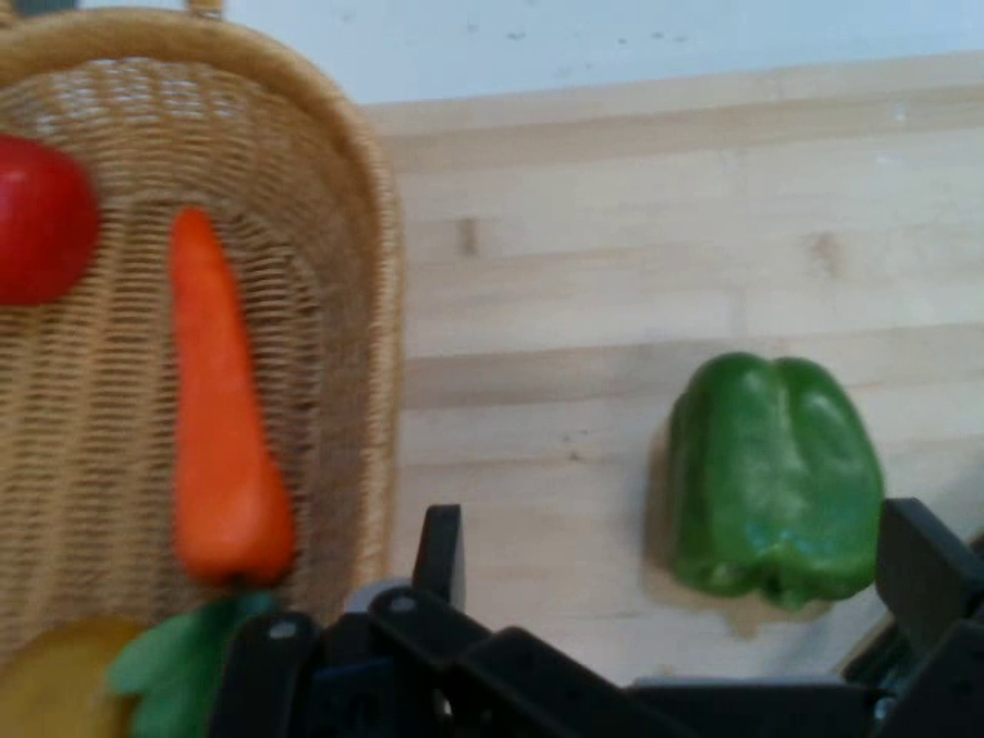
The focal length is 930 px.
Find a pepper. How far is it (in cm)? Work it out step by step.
Location: (774, 477)
Edges: (762, 595), (787, 358)
Size in the image = sqrt((787 - 762)**2 + (595 - 358)**2) = 238 px
Physical size ~ 8.3 cm
Distance from the camera = focal length * physical size / size in the image = 930 * 8.3 / 238 = 32.4 cm
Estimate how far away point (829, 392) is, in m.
0.318
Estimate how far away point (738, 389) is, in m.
0.318
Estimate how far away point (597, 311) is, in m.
0.402
